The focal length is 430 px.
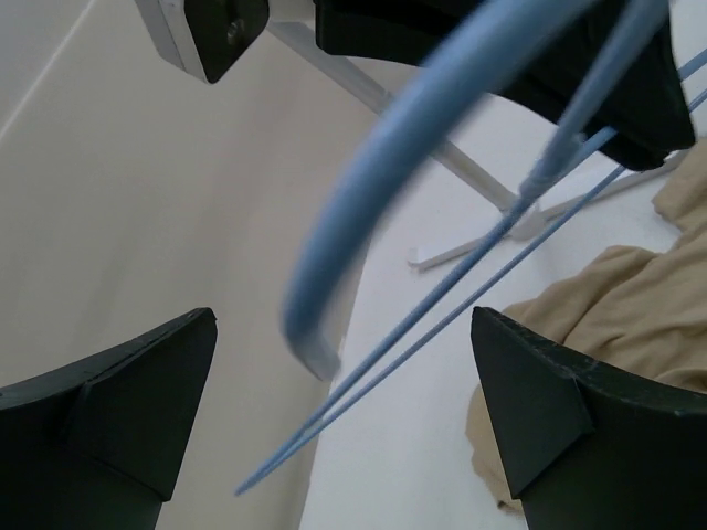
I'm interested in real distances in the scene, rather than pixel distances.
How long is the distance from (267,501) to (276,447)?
77 millimetres

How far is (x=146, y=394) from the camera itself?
0.104m

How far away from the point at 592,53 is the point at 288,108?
0.737m

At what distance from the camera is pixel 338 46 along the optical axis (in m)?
0.157

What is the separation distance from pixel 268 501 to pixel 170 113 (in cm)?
60.9

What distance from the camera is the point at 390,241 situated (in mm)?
765

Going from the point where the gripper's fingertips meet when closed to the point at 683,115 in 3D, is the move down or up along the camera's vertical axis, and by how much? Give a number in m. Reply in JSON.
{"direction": "up", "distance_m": 0.061}

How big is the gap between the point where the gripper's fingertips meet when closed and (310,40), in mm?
288

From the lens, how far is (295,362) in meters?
0.717

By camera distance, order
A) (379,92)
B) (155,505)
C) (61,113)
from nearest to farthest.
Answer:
(155,505) → (379,92) → (61,113)

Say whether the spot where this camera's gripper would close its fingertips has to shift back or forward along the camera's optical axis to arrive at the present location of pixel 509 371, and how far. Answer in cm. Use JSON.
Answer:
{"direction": "back", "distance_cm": 3.6}

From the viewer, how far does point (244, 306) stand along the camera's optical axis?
677 mm

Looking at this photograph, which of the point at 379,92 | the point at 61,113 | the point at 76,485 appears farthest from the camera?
the point at 61,113

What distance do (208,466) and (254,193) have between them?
42.3 cm

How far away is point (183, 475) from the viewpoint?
58.1 cm

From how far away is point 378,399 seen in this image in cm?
61.8

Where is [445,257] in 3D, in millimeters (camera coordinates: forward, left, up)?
(618, -127, 19)

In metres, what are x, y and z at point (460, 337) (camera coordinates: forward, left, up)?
(0.546, -0.131, -0.084)

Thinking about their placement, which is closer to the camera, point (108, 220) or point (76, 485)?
point (76, 485)

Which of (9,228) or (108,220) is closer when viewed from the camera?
(9,228)

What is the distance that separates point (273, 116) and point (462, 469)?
0.637 m

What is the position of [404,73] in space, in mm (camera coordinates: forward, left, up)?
(896, -100, 412)

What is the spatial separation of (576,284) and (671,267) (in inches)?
2.89

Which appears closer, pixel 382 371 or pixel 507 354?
pixel 507 354

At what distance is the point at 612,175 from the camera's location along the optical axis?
1.461 ft

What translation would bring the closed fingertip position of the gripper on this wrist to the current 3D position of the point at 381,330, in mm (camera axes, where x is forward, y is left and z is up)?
(527, -45, -77)

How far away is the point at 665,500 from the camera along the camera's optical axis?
2.40 inches
